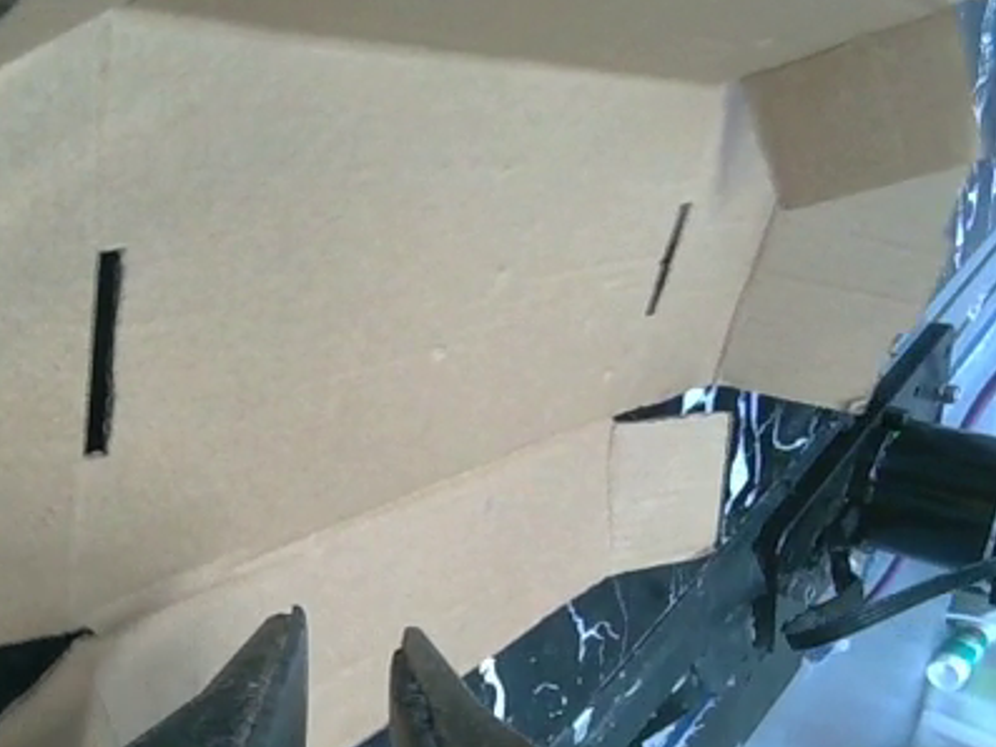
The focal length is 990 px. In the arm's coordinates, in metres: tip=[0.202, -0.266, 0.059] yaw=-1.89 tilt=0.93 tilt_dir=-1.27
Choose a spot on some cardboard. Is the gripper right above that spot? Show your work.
Cardboard: at (387, 219)
Where the gripper would land: (175, 566)
Error right in the image ~ 0.045 m
Error up in the image ~ 0.057 m
Image right, in the arm's axes = (cos(yaw), sin(yaw)) = (cos(-1.89), sin(-1.89)) = (-0.314, -0.949)
Image up, in the arm's axes = (-sin(yaw), cos(yaw)) = (0.949, -0.314)
Move = error right * image right + error up * image up = 0.045 * (-0.314, -0.949) + 0.057 * (0.949, -0.314) = (0.040, -0.061) m
Target = tip + move = (0.202, -0.266) + (0.040, -0.061) = (0.242, -0.327) m
Distance to move = sqrt(0.040**2 + (-0.061)**2) = 0.073 m
Lined up (within 0.02 m)? 0.073 >= 0.02, so no
